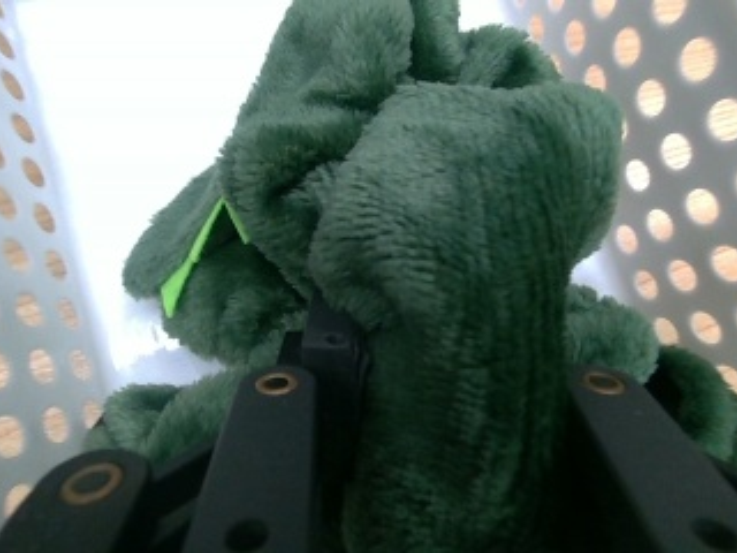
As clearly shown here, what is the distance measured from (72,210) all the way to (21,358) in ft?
0.187

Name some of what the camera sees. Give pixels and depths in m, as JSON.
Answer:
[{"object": "bright green tag", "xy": [192, 254], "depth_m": 0.113}, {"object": "green cloth", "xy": [424, 231], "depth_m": 0.070}]

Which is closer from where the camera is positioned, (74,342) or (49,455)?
(49,455)

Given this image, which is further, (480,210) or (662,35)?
(662,35)

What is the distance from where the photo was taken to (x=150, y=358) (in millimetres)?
146

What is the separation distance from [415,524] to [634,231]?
10.7 centimetres

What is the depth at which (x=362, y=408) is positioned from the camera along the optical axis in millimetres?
77

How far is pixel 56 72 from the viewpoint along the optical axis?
0.519ft

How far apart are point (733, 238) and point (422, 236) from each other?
0.271 feet

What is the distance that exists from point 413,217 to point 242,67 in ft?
0.393

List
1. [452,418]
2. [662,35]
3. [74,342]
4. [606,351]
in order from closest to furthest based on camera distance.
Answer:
[452,418], [606,351], [662,35], [74,342]

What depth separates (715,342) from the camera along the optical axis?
124 mm

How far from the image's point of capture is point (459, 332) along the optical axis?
0.223 feet

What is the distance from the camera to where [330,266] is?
0.252 ft

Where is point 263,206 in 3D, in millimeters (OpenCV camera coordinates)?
(-18, -12, 86)

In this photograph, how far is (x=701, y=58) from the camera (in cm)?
10.4

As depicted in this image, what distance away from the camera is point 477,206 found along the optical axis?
2.74 inches

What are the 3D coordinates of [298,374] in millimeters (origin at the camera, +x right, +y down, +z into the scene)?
(-11, 15, 75)
